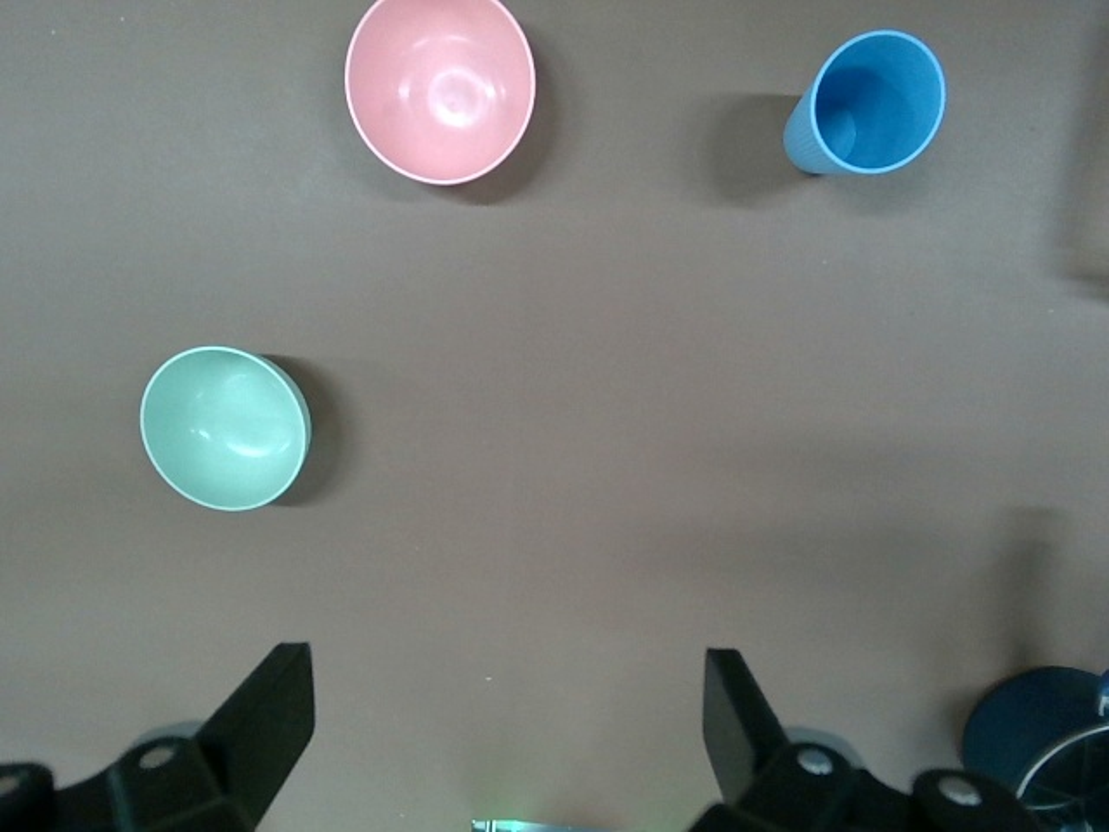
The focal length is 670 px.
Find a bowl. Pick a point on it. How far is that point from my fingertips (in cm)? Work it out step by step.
Where the fingertips would meet: at (514, 663), depth ≈ 16.4 cm
Bowl: at (441, 70), depth ≈ 50.5 cm
Forward = object depth - fingertip depth = 50.5 - 16.4 = 34.1 cm
Right of the fingertips ≈ -7.8 cm
Down from the fingertips ≈ -32.4 cm
Straight-line distance = sqrt(forward^2 + right^2 + down^2) = sqrt(34.1^2 + (-7.8)^2 + (-32.4)^2) = 47.7 cm
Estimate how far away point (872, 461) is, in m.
0.569
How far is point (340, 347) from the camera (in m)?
0.569
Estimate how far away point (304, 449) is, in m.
0.539
